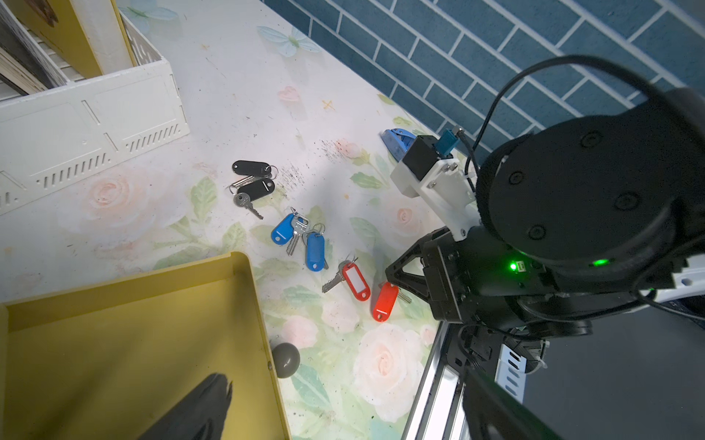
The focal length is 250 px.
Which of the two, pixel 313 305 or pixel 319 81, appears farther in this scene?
pixel 319 81

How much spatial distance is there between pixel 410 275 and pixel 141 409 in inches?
10.67

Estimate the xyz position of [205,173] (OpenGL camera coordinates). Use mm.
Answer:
(-173, 72, -307)

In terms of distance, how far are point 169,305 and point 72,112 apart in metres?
0.183

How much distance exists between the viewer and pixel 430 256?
0.204 m

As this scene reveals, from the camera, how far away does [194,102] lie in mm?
343

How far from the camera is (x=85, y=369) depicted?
20.5 centimetres

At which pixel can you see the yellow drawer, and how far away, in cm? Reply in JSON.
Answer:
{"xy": [114, 342], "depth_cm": 21.7}

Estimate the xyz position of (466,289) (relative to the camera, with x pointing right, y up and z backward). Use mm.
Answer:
(100, -42, -202)

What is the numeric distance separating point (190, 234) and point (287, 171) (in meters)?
0.143

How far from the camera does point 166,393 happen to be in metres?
0.215

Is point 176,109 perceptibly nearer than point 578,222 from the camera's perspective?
No

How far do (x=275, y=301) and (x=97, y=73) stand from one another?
0.310 m

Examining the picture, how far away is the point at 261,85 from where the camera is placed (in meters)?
0.396

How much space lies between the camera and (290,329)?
0.267 metres

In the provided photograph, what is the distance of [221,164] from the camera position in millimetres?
318

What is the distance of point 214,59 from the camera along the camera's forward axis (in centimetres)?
38.7
